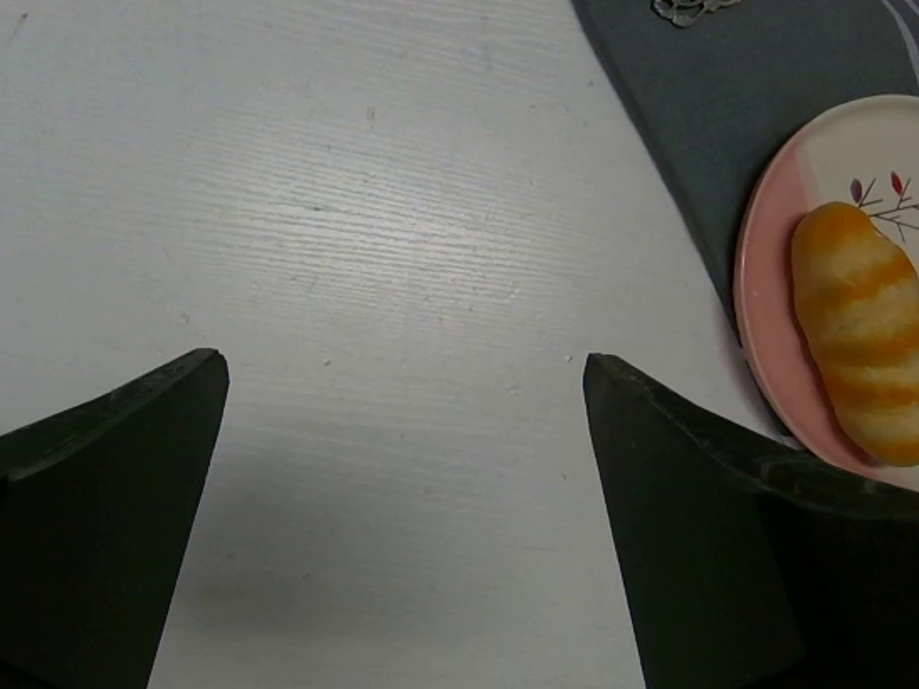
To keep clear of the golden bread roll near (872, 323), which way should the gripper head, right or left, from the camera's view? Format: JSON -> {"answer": "left"}
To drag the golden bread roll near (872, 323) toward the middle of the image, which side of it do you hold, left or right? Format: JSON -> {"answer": "left"}
